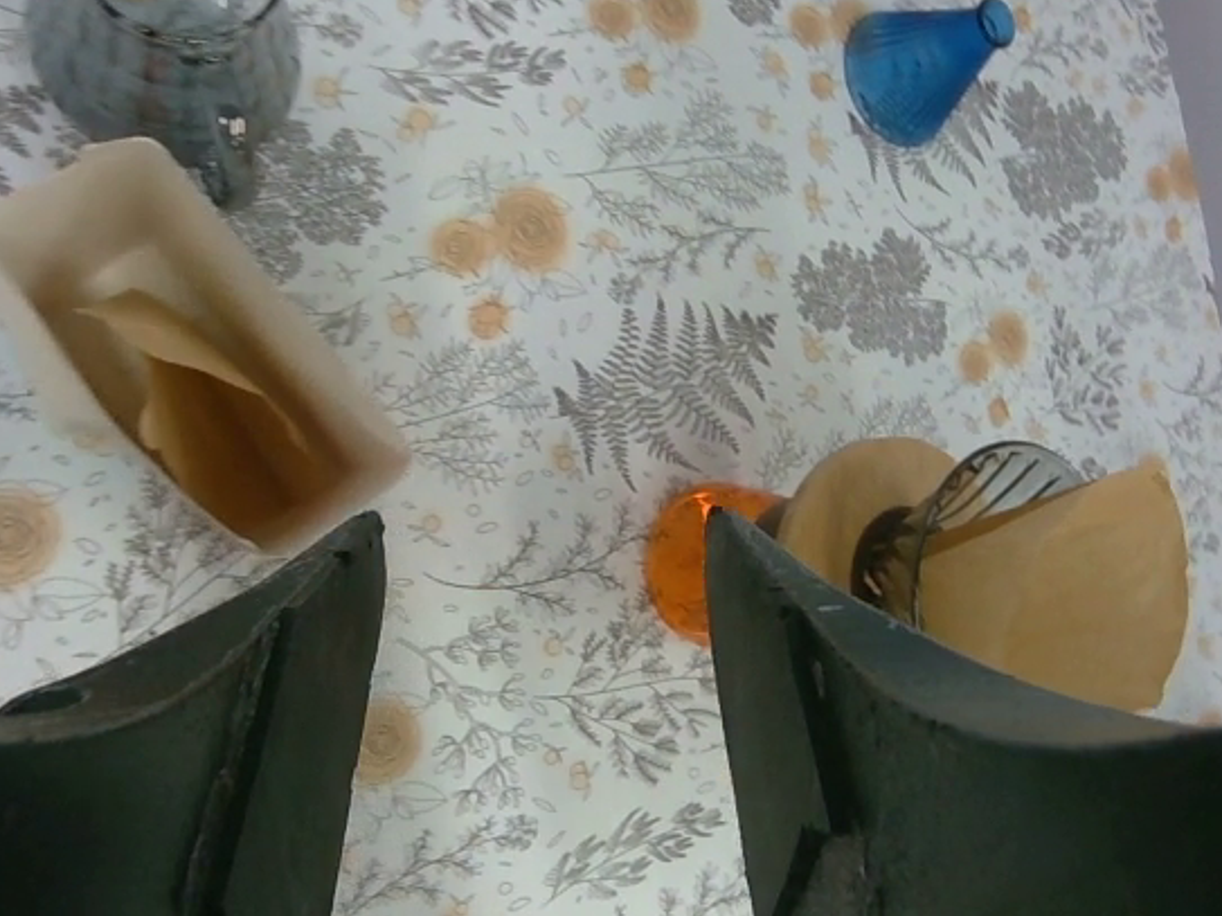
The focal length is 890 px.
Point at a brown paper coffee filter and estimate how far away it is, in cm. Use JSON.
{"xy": [228, 444], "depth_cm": 35.7}
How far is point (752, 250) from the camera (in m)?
0.528
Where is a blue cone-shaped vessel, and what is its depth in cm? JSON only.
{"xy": [912, 61], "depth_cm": 55.6}
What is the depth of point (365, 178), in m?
0.430
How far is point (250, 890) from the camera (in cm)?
8.3
